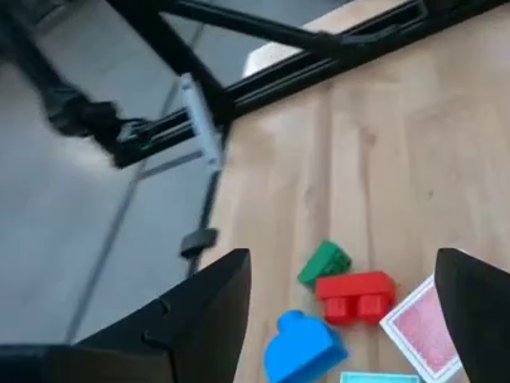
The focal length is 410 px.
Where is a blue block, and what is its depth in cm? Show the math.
Position in the image: (302, 349)
Endpoints: (264, 371), (328, 326)
Apparent size = √((328 - 264)² + (371 - 326)²) = 78 px
Real size ≈ 6.6 cm
Depth = focal length × real size / apparent size = 410 × 6.6 / 78 = 34.7 cm
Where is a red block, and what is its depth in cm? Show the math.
Position in the image: (353, 296)
Endpoints: (321, 302), (397, 295)
Apparent size = √((397 - 321)² + (302 - 295)²) = 76 px
Real size ≈ 6.6 cm
Depth = focal length × real size / apparent size = 410 × 6.6 / 76 = 35.6 cm
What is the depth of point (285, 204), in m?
0.492
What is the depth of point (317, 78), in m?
0.598
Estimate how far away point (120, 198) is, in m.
2.495
